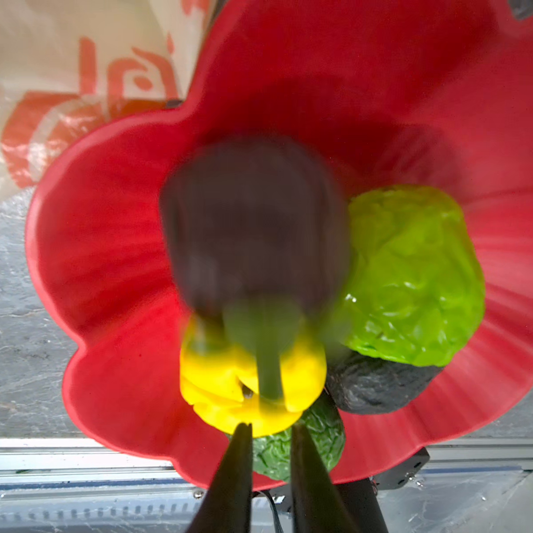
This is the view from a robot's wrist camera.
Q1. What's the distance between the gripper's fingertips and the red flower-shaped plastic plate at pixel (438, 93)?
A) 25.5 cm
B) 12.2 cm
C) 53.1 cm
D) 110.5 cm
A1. B)

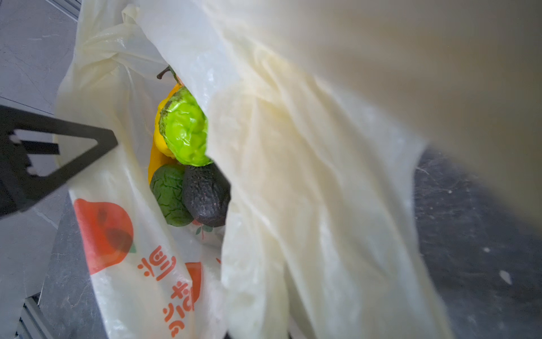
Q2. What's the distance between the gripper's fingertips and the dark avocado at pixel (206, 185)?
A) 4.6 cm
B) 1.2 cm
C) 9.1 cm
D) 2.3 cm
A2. C)

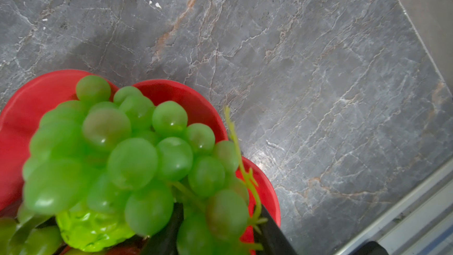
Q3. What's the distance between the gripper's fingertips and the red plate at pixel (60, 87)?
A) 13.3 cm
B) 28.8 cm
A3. A)

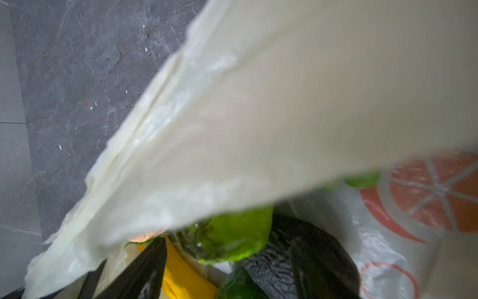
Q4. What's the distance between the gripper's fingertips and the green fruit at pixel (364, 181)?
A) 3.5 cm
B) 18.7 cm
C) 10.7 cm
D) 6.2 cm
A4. C)

